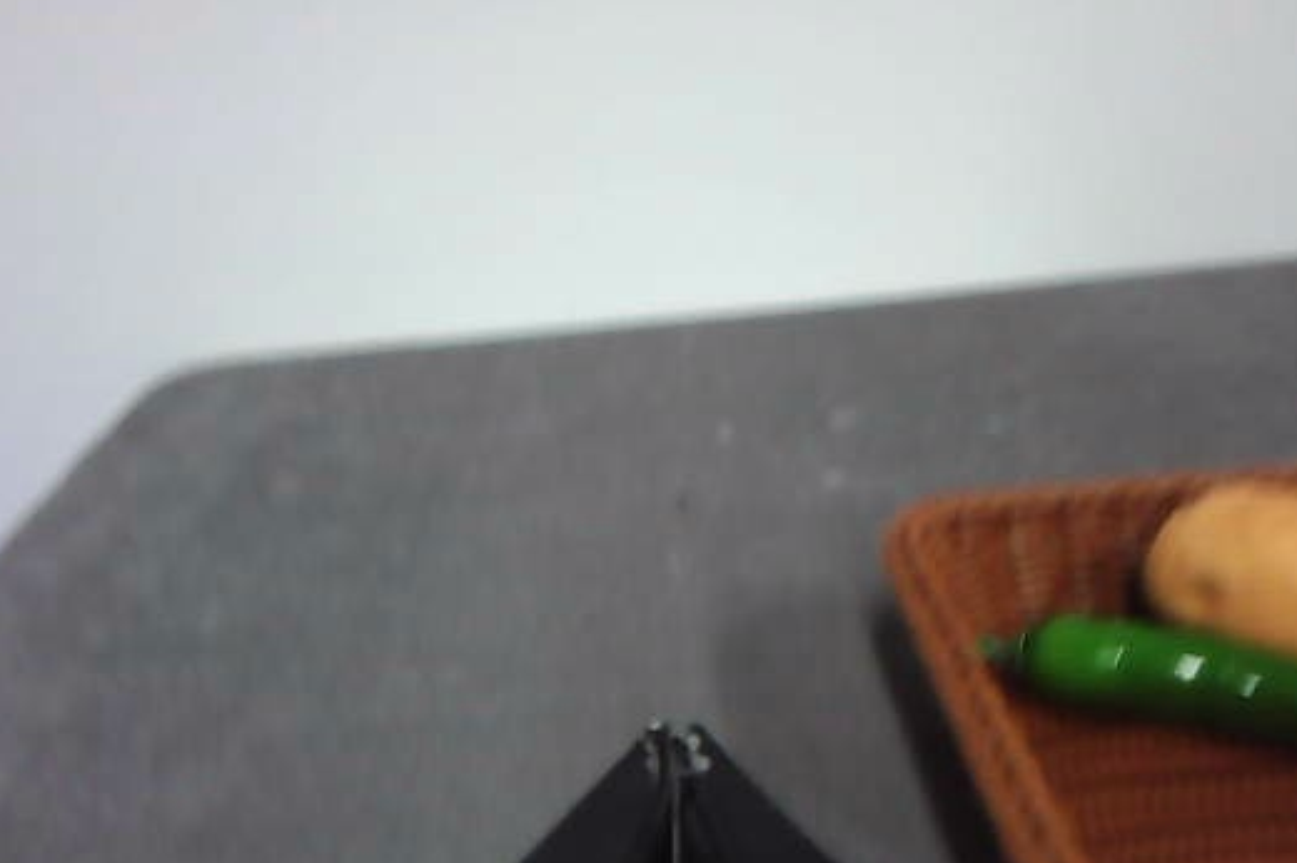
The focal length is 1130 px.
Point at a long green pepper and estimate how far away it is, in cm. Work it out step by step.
Pixel: (1136, 669)
Endpoints: (1217, 727), (1239, 645)
Size in pixels = sqrt((1239 - 1217)^2 + (727 - 645)^2) = 85 px
True size: about 2.6 cm
Distance = focal length * true size / size in pixels = 1130 * 2.6 / 85 = 34.6 cm
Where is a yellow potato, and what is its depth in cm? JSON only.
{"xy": [1290, 569], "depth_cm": 35.2}
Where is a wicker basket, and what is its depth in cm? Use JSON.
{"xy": [1173, 851], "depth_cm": 32.4}
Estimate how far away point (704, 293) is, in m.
0.781
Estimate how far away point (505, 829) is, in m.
0.369
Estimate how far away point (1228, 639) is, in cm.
36.0
